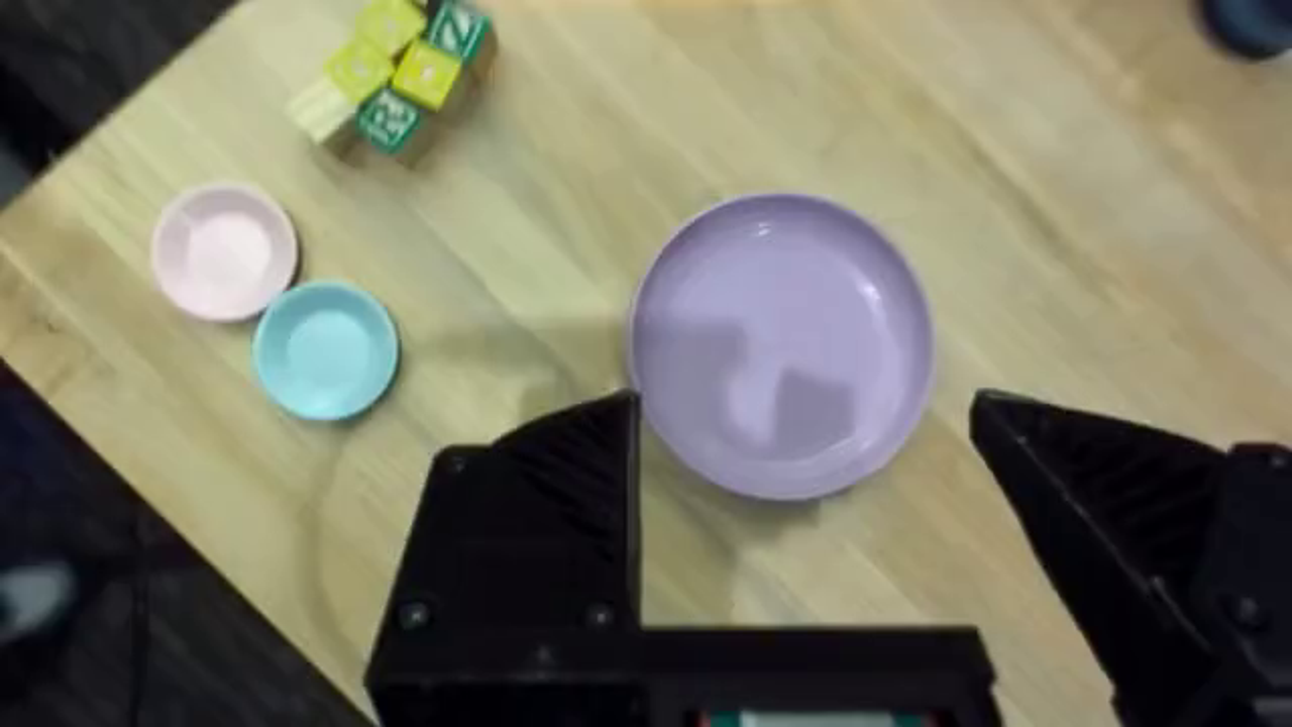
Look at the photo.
**Question:** i need the depth for the lavender plate
Tell me briefly.
**Answer:** Around 0.450 m.

**Question:** Set the gripper width for the lavender plate: how wide is it? Tell me briefly.
**Answer:** About 0.182 m across.

